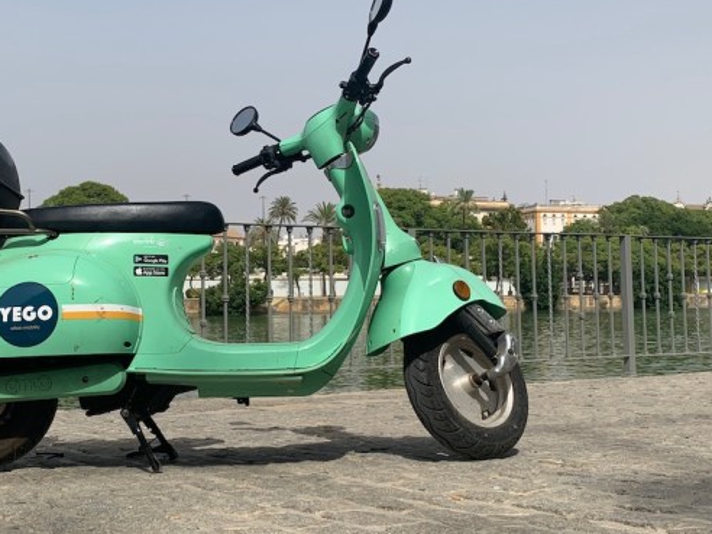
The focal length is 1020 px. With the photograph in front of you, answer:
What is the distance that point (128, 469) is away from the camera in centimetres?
422

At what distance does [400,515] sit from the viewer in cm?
320

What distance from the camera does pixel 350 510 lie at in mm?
3300

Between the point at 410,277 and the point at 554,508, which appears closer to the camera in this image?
the point at 554,508

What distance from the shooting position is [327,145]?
4444mm

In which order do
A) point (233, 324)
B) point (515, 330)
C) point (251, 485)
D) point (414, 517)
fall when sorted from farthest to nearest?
1. point (515, 330)
2. point (233, 324)
3. point (251, 485)
4. point (414, 517)

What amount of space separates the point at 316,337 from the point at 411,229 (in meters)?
3.20

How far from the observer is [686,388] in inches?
324

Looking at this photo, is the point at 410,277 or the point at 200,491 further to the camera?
the point at 410,277

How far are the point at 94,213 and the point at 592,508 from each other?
2212mm

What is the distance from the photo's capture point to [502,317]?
4734mm

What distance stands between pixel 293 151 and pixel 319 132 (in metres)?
0.22

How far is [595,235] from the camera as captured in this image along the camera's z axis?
31.1ft

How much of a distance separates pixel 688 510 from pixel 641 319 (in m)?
6.51

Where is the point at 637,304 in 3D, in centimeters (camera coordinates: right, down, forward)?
(258, 35, 974)

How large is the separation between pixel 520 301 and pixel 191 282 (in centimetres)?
323

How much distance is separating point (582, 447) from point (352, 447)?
1.06 meters

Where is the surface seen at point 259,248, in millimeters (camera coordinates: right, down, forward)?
(-753, -147, 7914)

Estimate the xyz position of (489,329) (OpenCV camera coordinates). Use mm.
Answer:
(549, 258, 4298)

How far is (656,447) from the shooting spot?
4.86 m

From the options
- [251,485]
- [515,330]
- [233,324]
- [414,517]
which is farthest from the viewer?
[515,330]

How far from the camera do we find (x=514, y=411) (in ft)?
14.3

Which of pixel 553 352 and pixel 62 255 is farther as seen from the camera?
pixel 553 352
